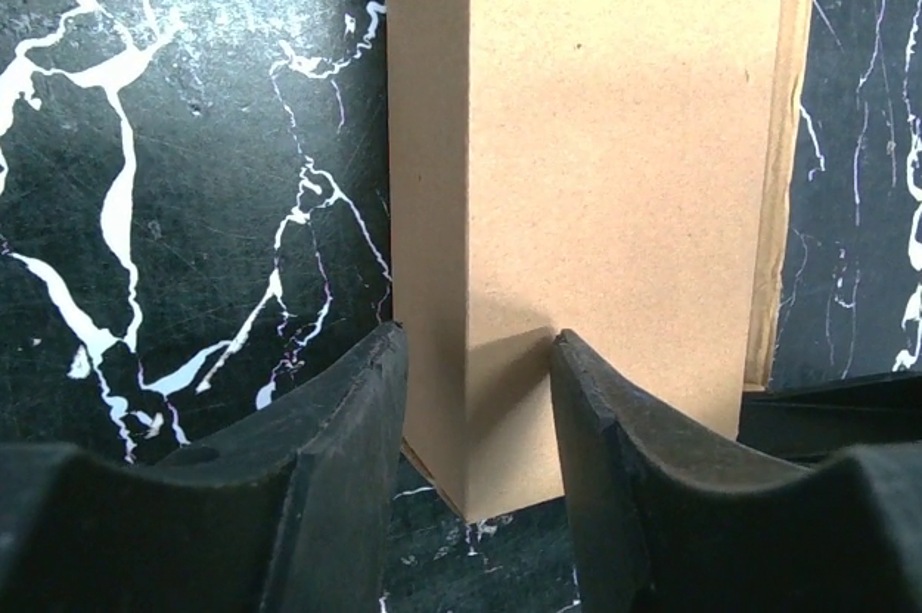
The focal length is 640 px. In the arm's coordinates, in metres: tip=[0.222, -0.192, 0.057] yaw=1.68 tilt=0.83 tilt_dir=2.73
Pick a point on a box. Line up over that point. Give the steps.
Box: pixel (599, 24)
Spot straight below the gripper: (475, 341)
Error right in the image: about 0.024 m
Error up in the image: about 0.072 m
Image right, in the arm's axes = (cos(yaw), sin(yaw)) = (cos(1.68), sin(1.68)) = (-0.109, 0.994)
Image up, in the arm's axes = (-sin(yaw), cos(yaw)) = (-0.994, -0.109)
Move = error right * image right + error up * image up = 0.024 * (-0.109, 0.994) + 0.072 * (-0.994, -0.109) = (-0.074, 0.016) m
New position = tip + move = (0.222, -0.192) + (-0.074, 0.016) = (0.148, -0.176) m
Length of the move = sqrt((-0.074)^2 + 0.016^2) = 0.076 m
Already lined up (within 0.02 m)? 0.076 >= 0.02, so no
